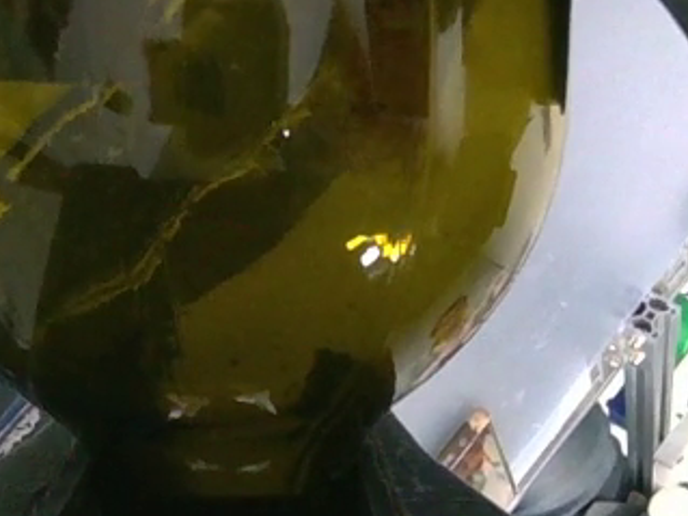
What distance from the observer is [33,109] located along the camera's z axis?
71mm

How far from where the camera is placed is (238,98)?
7.4 cm

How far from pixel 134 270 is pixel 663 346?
2.594 feet

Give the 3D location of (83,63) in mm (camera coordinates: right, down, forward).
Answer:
(-20, -15, 69)

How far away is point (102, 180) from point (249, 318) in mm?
18

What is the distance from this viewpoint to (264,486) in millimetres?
90

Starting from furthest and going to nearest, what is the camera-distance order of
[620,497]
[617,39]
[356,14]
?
[620,497] → [617,39] → [356,14]

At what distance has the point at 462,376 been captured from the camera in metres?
0.529

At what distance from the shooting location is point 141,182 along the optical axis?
0.247 feet

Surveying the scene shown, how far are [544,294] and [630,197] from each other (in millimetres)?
89

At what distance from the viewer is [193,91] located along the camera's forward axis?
0.237 feet

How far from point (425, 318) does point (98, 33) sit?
1.63 inches

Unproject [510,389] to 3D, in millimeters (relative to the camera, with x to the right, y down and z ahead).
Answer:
(104, 83, 596)

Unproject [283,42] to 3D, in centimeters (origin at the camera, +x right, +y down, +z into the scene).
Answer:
(-0.5, -1.6, 6.9)

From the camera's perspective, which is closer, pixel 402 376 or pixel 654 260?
pixel 402 376

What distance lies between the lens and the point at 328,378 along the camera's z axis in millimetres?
90

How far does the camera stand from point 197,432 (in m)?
0.090

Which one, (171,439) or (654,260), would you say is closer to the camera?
(171,439)

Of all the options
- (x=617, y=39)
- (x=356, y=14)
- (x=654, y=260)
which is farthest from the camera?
(x=654, y=260)

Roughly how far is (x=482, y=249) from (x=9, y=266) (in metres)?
0.044

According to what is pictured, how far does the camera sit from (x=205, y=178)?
0.250ft

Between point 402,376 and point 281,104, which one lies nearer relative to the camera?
point 281,104

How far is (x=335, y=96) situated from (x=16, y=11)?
0.084ft
